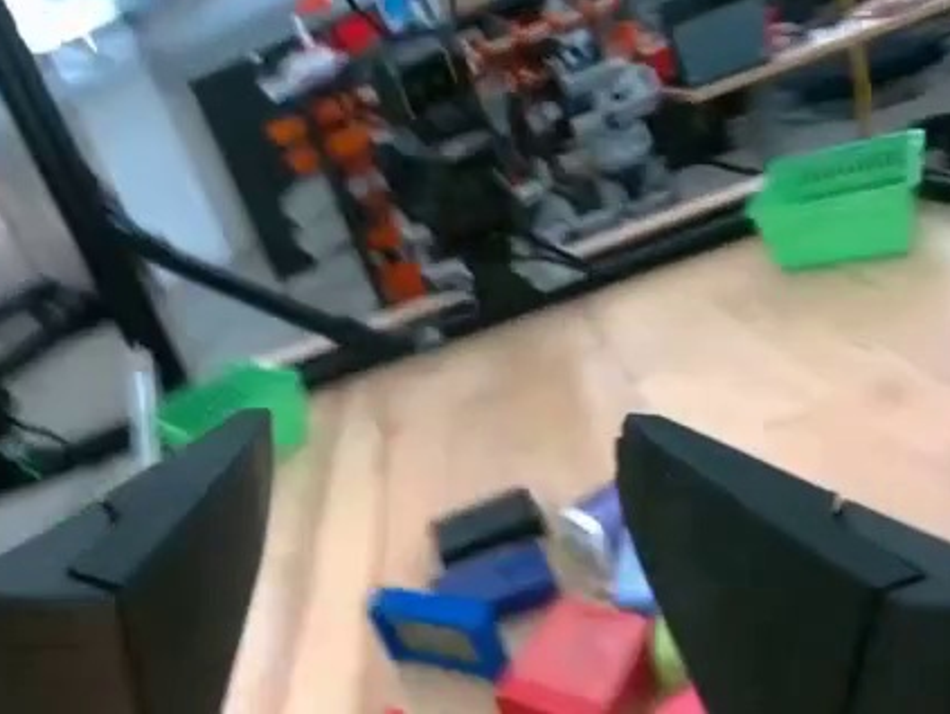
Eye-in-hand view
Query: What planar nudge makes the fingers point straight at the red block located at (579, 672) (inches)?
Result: 2.7in to the right and 6.6in down, then it's aligned.
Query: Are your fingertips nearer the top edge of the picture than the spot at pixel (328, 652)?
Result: Yes.
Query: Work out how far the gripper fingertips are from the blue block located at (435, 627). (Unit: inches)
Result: It measures 9.9in.
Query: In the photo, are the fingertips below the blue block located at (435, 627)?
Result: No.
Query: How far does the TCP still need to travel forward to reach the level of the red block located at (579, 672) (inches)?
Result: Around 4.5in forward.
